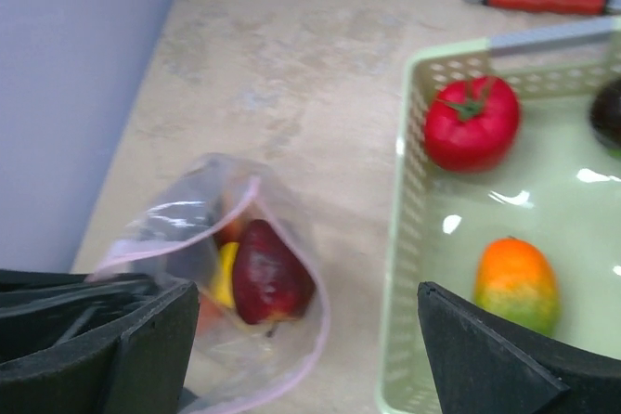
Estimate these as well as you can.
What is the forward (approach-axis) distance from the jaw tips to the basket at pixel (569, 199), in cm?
About 16.5cm
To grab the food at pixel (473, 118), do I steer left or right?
Right
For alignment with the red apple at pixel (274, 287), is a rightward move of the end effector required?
No
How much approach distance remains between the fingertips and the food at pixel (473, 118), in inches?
About 7.9in
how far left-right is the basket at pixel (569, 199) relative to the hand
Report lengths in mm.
218mm right
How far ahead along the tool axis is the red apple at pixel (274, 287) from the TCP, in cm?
About 9.4cm
